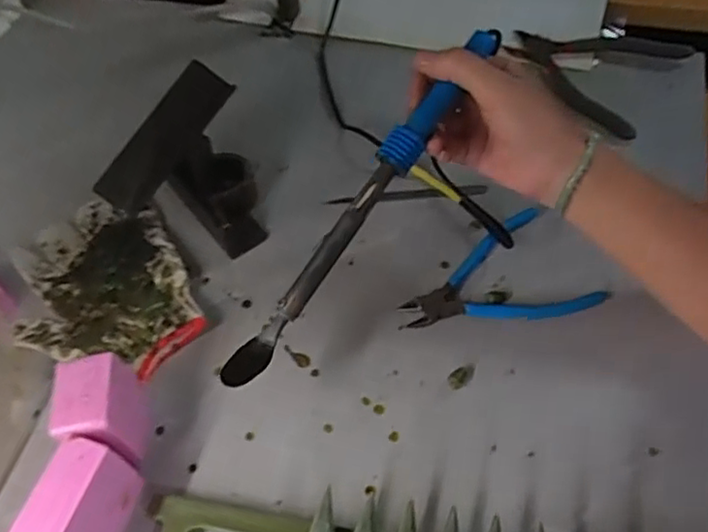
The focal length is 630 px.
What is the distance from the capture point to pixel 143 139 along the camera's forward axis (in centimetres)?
52.7

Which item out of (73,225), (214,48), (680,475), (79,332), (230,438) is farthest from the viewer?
(214,48)

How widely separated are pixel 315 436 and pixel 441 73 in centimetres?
26.1

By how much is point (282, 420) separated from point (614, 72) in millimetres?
468

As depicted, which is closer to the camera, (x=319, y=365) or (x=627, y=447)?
(x=627, y=447)

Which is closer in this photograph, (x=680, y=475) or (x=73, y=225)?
(x=680, y=475)

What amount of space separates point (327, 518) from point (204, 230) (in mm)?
291

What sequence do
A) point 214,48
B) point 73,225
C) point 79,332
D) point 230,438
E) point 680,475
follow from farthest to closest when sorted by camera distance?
point 214,48 > point 73,225 > point 79,332 > point 230,438 > point 680,475

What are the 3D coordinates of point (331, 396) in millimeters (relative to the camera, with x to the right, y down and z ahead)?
(-16, 94, 459)

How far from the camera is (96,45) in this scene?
88.0 cm

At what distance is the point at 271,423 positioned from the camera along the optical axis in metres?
0.452

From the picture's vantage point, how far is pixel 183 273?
527mm

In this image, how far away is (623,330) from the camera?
1.534ft

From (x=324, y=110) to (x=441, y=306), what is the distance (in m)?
0.294

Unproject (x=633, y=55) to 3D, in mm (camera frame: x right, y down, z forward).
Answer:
(284, -213, 642)

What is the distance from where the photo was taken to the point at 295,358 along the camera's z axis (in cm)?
48.4

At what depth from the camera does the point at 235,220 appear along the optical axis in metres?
0.548

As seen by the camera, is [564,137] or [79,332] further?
[79,332]

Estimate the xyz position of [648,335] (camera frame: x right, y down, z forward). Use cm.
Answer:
(21.6, 5.1, 46.5)

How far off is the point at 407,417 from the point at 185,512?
6.28 inches

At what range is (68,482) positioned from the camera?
0.373 m

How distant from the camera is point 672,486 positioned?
1.312 ft

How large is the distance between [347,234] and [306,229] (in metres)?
0.156
